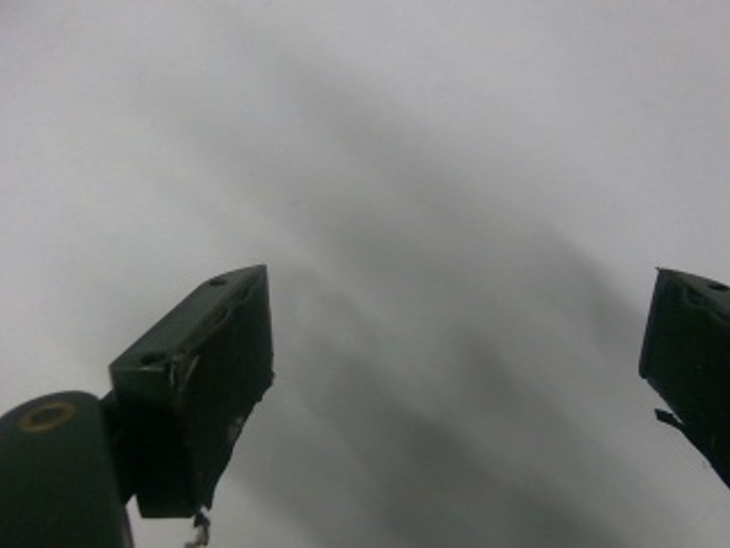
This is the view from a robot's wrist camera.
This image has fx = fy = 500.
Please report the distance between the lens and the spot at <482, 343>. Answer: 13.0 centimeters.
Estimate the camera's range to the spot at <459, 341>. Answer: 12.9 centimeters.
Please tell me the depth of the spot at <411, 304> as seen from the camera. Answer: 12.9 centimeters.
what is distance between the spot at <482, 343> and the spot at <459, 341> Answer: 0.6 centimeters.
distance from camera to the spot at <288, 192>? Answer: 13.2 centimeters.
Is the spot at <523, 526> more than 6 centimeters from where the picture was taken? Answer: Yep.
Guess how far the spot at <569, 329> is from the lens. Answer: 13.4 centimeters.
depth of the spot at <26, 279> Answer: 12.0 centimeters.
